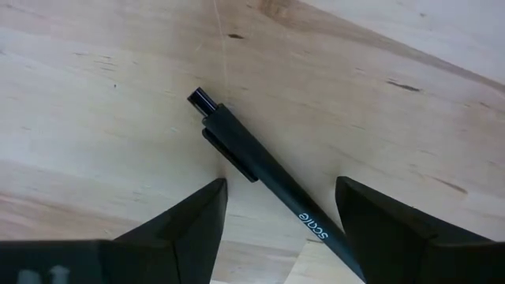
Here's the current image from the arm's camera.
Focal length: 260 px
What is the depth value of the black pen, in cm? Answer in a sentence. The camera's distance to the black pen comes out to 8.8 cm.
